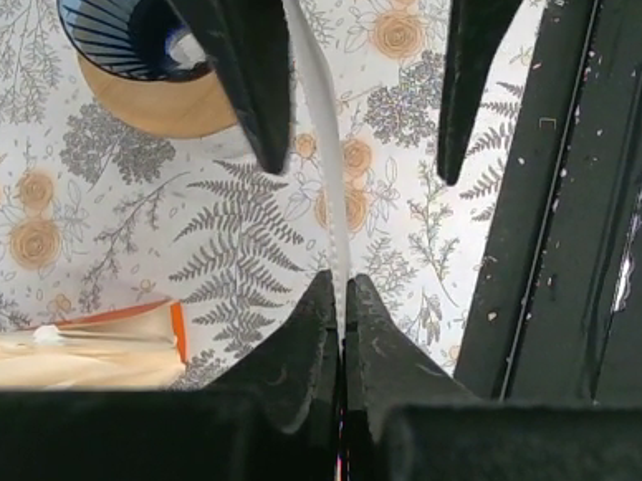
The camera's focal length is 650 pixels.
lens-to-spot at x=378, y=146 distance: 19.7 in.
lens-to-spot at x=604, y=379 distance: 18.5 in.
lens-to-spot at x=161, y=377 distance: 18.0 in.
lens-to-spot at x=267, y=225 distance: 19.6 in.
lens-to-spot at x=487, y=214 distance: 19.3 in.
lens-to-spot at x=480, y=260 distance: 19.2 in.
